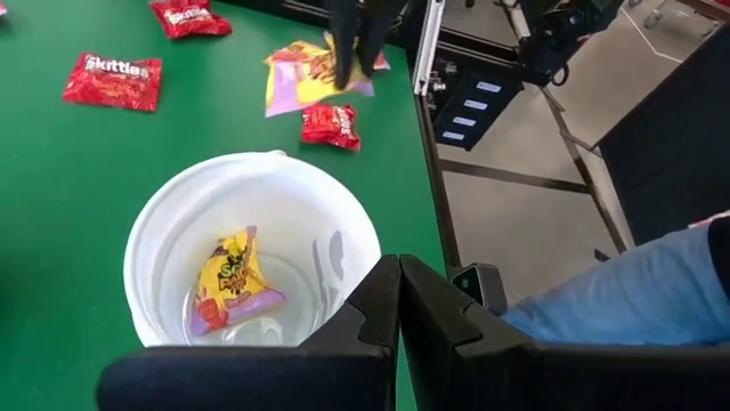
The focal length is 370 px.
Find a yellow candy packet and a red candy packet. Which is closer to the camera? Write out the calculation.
Yellow candy packet: pixel (234, 292), depth ≈ 29.3 cm
Red candy packet: pixel (115, 83), depth ≈ 38.0 cm
Compare the depths: 29.3 < 38.0
Closer: yellow candy packet
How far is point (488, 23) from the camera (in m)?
2.593
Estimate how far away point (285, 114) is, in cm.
43.7
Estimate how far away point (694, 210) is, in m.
1.548
